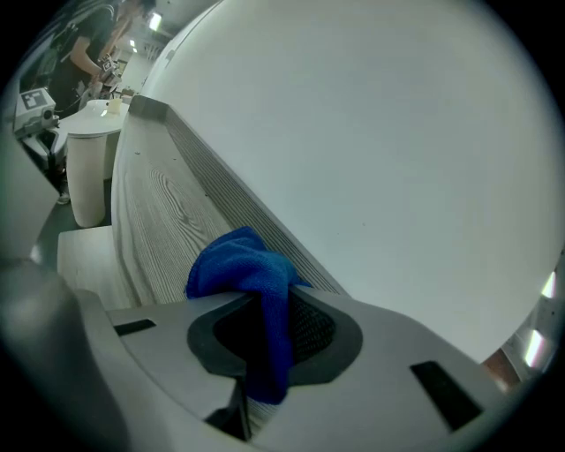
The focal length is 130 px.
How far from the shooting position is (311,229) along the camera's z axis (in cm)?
13.1

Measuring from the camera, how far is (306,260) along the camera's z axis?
0.413 feet

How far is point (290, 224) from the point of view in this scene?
13.9 centimetres

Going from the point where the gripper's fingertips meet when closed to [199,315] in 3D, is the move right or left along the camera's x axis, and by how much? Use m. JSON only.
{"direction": "left", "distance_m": 0.033}

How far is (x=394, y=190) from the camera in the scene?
0.092 metres

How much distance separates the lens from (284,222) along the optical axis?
5.51 inches

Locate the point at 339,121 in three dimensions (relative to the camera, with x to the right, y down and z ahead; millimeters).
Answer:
(57, -97, 104)

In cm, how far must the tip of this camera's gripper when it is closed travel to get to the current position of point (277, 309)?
2.4

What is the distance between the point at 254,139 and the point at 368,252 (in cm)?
17.8

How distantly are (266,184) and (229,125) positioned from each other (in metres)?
0.120

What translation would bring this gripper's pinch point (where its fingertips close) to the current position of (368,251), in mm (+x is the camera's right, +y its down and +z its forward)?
(88, -26, 1)

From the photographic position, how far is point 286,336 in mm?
86

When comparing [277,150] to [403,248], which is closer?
[403,248]

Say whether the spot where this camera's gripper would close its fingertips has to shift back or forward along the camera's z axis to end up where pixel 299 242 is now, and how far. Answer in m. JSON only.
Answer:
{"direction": "forward", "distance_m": 0.027}

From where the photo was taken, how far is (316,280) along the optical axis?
12.0cm

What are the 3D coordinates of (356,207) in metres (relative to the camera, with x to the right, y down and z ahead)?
(0.067, -0.013, 0.109)

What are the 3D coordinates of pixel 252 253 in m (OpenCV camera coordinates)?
(-0.021, 0.024, 0.097)

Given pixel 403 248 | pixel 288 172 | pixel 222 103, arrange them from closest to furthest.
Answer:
pixel 403 248 → pixel 288 172 → pixel 222 103

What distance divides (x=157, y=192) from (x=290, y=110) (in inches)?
9.14

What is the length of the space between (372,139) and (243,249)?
0.480 ft

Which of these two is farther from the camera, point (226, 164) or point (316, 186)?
point (226, 164)

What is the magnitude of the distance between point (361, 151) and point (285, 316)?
0.496 feet

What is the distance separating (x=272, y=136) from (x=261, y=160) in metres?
0.031

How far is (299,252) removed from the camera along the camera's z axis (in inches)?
5.01

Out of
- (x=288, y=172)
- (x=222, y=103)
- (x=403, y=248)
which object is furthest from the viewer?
(x=222, y=103)

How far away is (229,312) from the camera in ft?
0.198
